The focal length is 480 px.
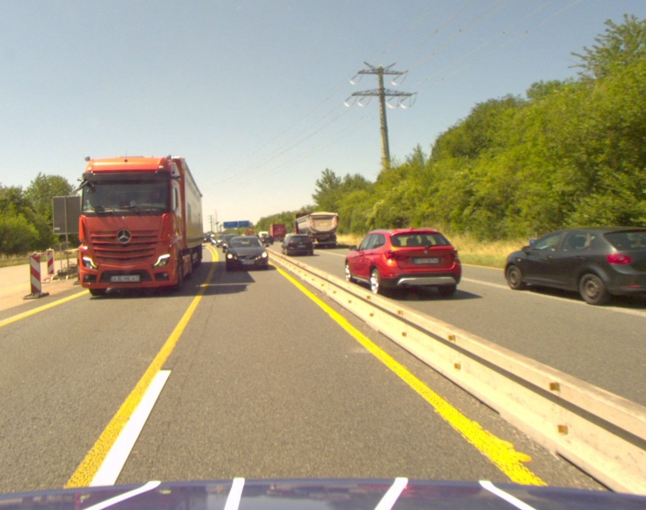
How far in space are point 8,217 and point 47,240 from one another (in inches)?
498

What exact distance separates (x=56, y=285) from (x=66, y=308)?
6.99 meters

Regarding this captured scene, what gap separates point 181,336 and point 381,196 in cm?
4816

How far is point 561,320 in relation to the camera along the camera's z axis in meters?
9.15

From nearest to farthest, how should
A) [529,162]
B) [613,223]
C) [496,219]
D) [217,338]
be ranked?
[217,338] → [613,223] → [496,219] → [529,162]

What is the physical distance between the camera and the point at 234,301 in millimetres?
11629

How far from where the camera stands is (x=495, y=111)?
135 ft

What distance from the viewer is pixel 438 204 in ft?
111

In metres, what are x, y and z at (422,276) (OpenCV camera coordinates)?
(1.58, 0.36, 8.76)

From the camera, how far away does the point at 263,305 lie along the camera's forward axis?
1101 centimetres

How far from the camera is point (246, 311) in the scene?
1016 centimetres

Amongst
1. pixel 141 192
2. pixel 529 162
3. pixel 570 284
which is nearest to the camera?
pixel 570 284

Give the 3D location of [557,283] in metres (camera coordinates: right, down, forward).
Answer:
(4.51, 0.55, 10.71)

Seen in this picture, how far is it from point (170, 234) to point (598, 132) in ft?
51.3

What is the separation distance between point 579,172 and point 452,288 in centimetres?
1390

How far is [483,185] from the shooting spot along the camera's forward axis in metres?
29.0

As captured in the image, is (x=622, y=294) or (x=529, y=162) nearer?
(x=622, y=294)

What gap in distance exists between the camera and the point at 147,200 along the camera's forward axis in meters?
13.4

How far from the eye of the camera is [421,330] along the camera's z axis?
5861 mm

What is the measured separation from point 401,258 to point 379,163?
4820 cm

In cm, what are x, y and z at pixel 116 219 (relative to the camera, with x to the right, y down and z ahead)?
(-527, -89, 1133)

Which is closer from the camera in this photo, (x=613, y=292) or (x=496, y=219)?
(x=613, y=292)

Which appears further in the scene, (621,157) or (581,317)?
(621,157)
